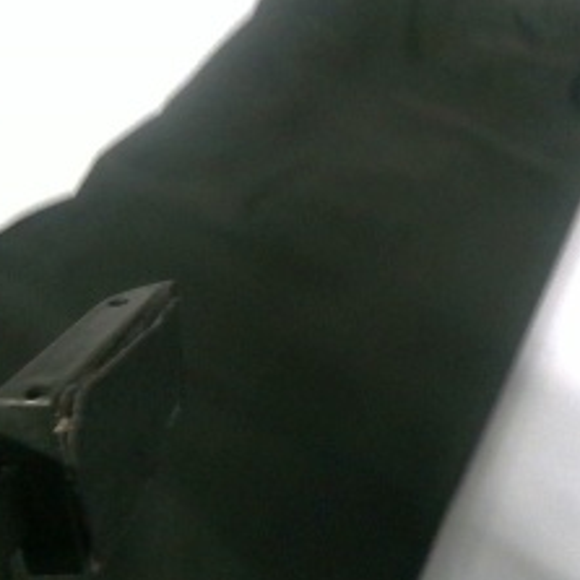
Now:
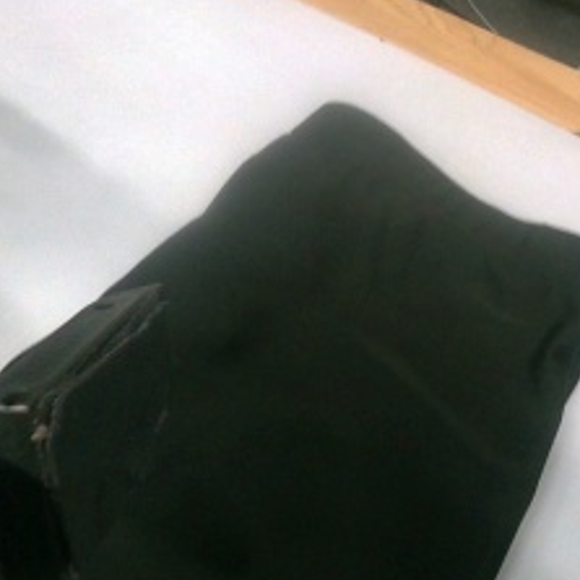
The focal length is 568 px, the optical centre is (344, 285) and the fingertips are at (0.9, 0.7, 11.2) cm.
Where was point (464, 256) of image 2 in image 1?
[495, 15]
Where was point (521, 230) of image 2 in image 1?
out of view
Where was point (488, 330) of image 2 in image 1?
[528, 70]
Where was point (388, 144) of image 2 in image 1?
out of view
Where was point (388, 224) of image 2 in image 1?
out of view
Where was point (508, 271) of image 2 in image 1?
[540, 19]
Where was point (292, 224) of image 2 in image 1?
[333, 14]
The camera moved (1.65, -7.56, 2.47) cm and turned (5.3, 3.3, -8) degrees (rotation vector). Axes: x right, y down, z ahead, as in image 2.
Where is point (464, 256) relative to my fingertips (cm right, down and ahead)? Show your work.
Same point in image 1: (495, 15)
Lens distortion: small
Corrected for the turn = (495, 15) rotated by (-5.3, -3.3, 8) degrees = (486, 100)
Shift in y = 100 - 256 = -156 px
Pixels from centre = 100 - 285 = -185 px
Depth = (focal length * move down - pixels from centre * move ahead) / shift = (568 * (-7.56) - (-185) * 2.47) / (-156) = (-4294.08 - (-456.95)) / (-156) = -3837.13 / (-156) = 24.6 cm
Right of the camera = (x - centre x) * depth / focal length = (464 - 344) * 24.6 / 568 = 5.2 cm
Down from the camera = (y - centre y) * depth / focal length = (256 - 285) * 24.6 / 568 = -1.3 cm
Offset = (right, down, depth) - fingertips = (5.2, -1.3, 24.6) - (0.9, 0.7, 11.2) = (4.3, -2.0, 13.4) cm
Would the fingertips close on that exact spot? no
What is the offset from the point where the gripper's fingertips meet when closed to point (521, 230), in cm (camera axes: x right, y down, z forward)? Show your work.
Same point in image 1: out of view, so can't triangulate
Depth by eye ≈ 24.3 cm
Right of the camera = (x - centre x) * depth / focal length = (521 - 344) * 24.3 / 568 = 7.6 cm
Down from the camera = (y - centre y) * depth / focal length = (230 - 285) * 24.3 / 568 = -2.4 cm
Offset = (right, down, depth) - fingertips = (7.6, -2.4, 24.3) - (0.9, 0.7, 11.2) = (6.7, -3.1, 13.1) cm
Would the fingertips close on that exact spot? no
